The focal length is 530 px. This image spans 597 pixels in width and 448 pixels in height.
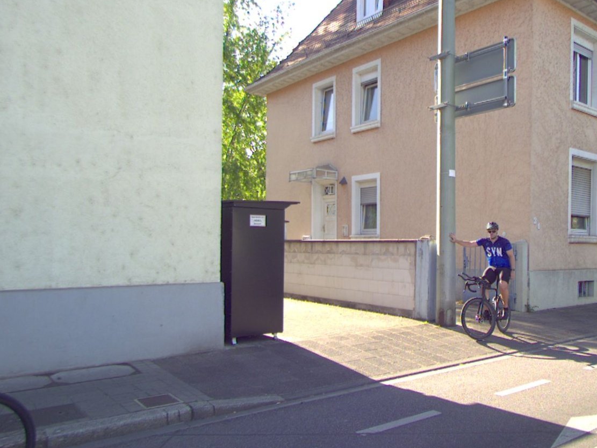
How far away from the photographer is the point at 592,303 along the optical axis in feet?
41.4

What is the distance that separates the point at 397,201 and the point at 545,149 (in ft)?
14.6

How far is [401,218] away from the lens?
49.5 ft

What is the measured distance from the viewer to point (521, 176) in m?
11.9

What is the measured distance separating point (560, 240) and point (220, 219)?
28.5 feet

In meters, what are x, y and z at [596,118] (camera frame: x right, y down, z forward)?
(7.81, -2.66, 13.36)

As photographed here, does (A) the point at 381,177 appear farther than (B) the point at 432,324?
Yes

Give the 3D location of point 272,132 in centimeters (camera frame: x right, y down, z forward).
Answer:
(-99, -339, 2111)

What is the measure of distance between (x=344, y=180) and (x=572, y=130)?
7.01 metres

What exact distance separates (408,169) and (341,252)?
169 inches

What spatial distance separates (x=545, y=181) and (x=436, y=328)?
5335mm

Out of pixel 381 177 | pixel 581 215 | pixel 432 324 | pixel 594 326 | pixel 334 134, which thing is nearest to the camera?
pixel 432 324

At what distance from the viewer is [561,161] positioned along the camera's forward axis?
12400mm

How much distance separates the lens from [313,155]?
61.5 ft

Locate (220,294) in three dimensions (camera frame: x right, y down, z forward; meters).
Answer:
(-1.03, 0.91, 7.27)

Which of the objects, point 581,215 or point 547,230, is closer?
point 547,230

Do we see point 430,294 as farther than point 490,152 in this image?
No

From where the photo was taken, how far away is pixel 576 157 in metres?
13.1

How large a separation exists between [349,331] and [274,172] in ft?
42.9

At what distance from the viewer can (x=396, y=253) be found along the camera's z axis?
10.4 m

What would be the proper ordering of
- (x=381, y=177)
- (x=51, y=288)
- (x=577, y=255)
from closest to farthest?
(x=51, y=288)
(x=577, y=255)
(x=381, y=177)

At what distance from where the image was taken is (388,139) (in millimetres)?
15541

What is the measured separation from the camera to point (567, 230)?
1250 centimetres
